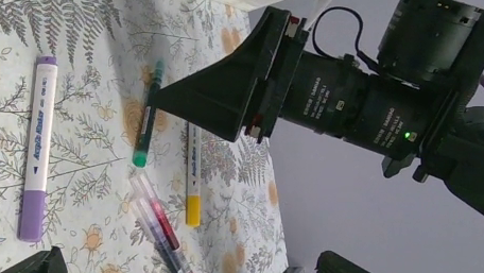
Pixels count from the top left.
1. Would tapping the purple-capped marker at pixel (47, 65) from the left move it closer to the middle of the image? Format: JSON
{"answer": "yes"}
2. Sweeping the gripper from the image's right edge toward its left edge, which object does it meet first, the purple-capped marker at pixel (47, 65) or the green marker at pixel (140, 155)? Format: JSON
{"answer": "the green marker"}
